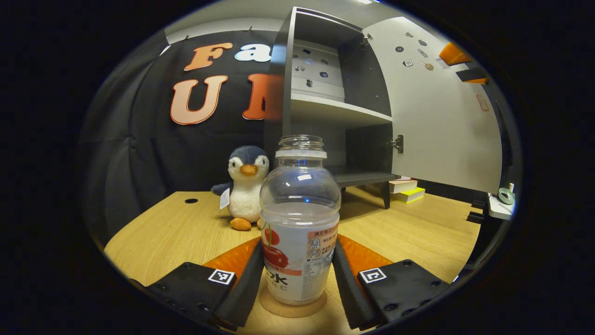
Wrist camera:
1. depth of the cabinet located at 325,93
0.552 m.
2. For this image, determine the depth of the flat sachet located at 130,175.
I don't see a flat sachet.
3. So how far away from us is the spot at 326,181 in this picture?
0.104 m.
4. please estimate depth for the plush penguin
0.334 m.
5. The spot at 267,221 and the spot at 201,95: which is further from the camera?
The spot at 201,95.
